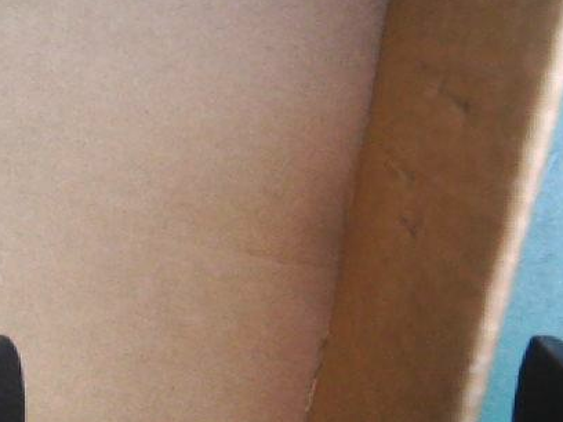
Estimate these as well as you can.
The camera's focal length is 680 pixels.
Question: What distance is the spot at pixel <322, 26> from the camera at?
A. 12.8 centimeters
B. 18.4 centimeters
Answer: B

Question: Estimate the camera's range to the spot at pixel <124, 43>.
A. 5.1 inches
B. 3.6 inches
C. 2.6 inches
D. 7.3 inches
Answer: D

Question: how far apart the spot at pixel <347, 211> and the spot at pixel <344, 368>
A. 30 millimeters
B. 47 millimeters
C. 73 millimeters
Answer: B

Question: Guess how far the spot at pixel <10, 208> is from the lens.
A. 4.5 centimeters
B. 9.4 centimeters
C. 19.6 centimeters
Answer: C

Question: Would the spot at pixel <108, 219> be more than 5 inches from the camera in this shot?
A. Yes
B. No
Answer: A

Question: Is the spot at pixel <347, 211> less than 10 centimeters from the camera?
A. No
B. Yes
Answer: A

